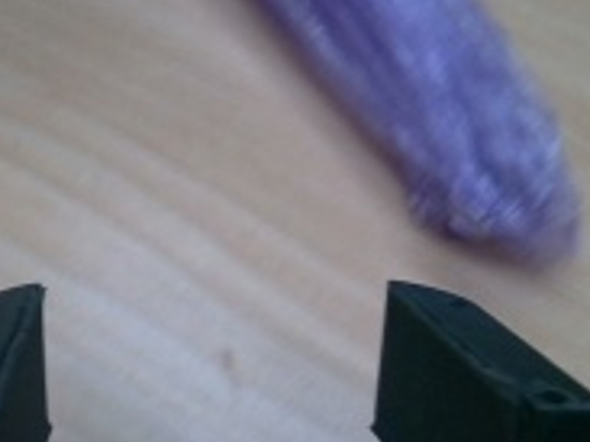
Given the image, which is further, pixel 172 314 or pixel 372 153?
pixel 372 153

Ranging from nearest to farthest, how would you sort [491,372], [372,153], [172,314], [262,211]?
[491,372] → [172,314] → [262,211] → [372,153]

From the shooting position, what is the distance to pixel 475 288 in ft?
0.564

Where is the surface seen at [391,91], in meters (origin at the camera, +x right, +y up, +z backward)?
(0.023, 0.032, -0.191)

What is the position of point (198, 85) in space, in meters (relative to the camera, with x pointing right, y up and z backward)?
(-0.027, 0.037, -0.196)

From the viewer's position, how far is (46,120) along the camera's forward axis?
174 millimetres

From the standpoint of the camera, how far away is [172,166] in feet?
0.571

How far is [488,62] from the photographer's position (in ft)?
0.638

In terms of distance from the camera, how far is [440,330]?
0.088 metres

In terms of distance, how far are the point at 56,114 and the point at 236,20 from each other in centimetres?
6.9

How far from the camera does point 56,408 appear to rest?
126 mm

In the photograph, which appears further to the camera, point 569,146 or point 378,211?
point 569,146

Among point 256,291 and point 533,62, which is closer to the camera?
point 256,291

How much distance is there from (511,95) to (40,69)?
4.78 inches

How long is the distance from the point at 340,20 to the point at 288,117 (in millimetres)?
32

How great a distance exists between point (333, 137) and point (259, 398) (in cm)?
8.2

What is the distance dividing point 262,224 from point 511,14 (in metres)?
0.134

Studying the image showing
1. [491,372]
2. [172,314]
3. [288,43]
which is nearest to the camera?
[491,372]

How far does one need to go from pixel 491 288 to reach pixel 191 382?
2.98 inches

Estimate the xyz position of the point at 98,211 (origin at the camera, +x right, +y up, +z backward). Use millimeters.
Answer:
(-46, 2, -159)

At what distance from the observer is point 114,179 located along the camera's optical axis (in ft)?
0.547

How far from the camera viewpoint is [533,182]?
17.7cm

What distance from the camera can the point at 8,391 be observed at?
0.229 feet
